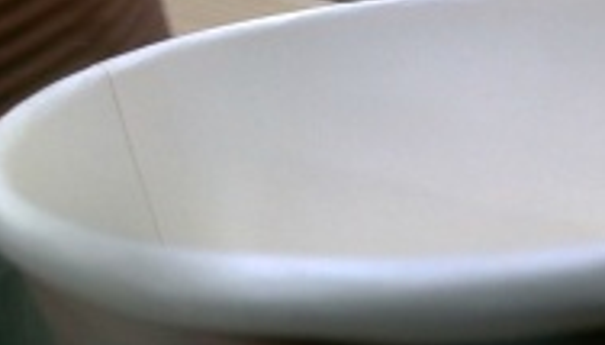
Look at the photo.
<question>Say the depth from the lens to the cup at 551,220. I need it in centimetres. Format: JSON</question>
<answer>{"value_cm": 12.2}</answer>
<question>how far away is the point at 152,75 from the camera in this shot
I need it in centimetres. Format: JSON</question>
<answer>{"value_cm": 9.8}</answer>
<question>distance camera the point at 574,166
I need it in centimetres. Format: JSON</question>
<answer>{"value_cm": 11.8}</answer>
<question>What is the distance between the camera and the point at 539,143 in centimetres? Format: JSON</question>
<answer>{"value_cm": 11.9}</answer>
